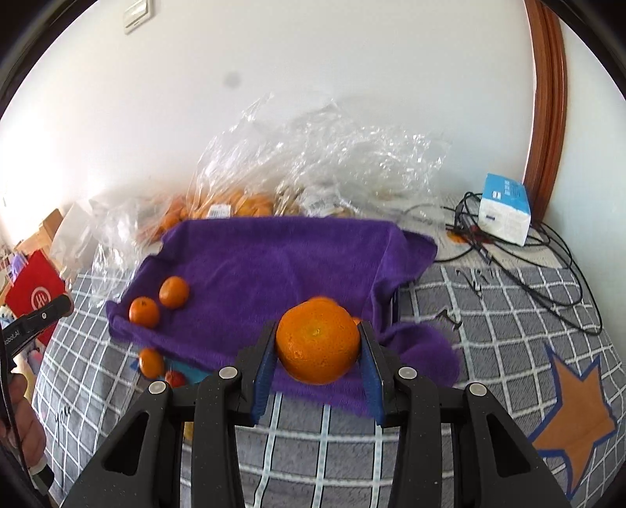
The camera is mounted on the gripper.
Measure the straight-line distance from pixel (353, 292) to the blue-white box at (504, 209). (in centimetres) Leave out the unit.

26.0

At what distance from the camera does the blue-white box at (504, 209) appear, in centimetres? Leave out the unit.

26.8

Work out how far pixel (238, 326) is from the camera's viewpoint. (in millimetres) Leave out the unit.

238

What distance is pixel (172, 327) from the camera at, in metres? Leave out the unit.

0.240

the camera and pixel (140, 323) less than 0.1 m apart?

no

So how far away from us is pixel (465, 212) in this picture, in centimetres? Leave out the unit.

34.2

